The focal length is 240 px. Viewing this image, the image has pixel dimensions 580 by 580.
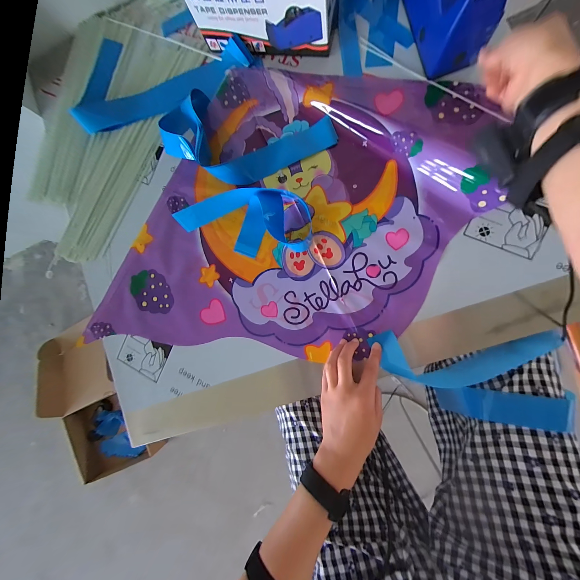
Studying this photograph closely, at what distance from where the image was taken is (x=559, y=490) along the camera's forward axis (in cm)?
29.1

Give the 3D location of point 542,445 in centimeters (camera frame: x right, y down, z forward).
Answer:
(32.0, 19.7, 30.9)

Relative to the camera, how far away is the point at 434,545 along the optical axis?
318mm

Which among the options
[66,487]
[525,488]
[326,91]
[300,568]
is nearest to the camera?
[300,568]

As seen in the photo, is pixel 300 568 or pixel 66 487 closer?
pixel 300 568

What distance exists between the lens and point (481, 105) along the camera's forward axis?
0.35 metres

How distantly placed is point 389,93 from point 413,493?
2.057 ft

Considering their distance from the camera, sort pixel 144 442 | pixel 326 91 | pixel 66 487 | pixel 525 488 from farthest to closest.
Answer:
pixel 66 487, pixel 144 442, pixel 326 91, pixel 525 488

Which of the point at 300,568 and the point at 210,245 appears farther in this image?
the point at 210,245

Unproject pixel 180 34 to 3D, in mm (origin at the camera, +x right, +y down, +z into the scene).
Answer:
(-198, -461, 440)

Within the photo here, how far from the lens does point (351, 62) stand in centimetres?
38.9

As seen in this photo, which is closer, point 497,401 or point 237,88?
point 497,401

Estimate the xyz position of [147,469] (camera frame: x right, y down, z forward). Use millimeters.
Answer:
(-563, 707, 965)

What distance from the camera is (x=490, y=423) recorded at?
0.34m

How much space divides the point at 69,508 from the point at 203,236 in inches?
51.19

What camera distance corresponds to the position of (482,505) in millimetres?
322

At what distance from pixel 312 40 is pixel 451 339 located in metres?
0.56

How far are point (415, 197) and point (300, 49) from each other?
30.1cm

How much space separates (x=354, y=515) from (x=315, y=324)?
26.8cm

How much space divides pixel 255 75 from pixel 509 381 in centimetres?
61.2

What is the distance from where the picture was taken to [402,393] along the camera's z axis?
2.578 feet

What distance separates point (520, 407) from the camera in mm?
331

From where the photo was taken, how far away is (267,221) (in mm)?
369
